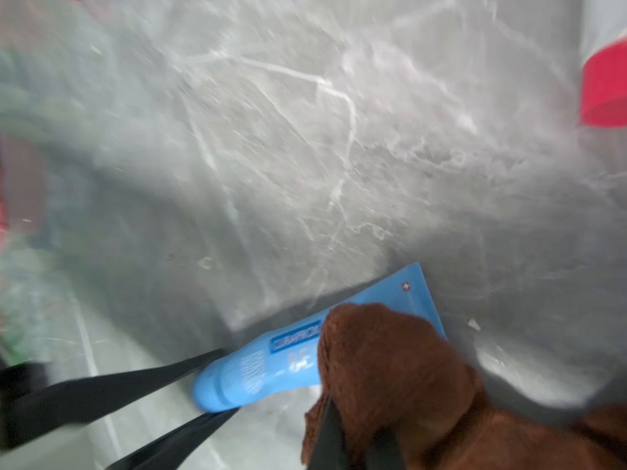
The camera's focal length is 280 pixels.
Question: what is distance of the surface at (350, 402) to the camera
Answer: 2.8 inches or so.

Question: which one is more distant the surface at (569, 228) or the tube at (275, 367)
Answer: The tube at (275, 367) sits farther back.

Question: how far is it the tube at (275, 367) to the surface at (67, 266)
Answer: My estimate is 10.4 inches.

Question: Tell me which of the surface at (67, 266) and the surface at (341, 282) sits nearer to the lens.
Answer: The nearer one is the surface at (341, 282).

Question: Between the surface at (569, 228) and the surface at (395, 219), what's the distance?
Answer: Close to 3.0 inches.

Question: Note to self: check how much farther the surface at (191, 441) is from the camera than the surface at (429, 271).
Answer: Roughly 1.0 inches farther from the camera.

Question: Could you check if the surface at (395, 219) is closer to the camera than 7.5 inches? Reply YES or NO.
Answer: YES

